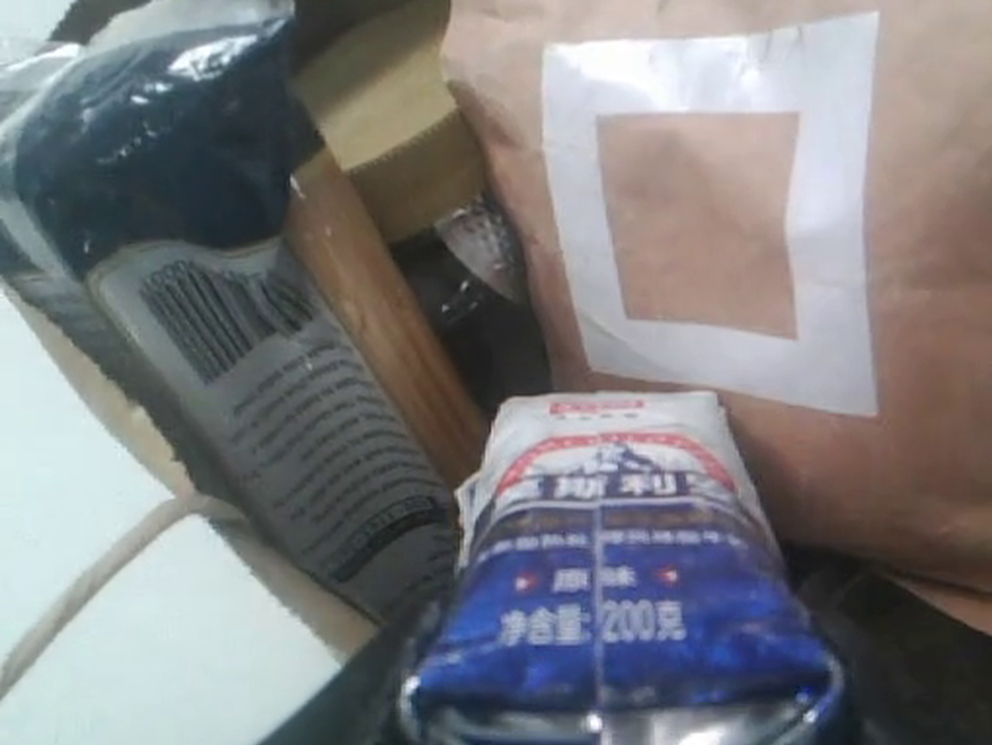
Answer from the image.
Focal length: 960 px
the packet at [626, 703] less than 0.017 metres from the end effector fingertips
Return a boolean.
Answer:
False
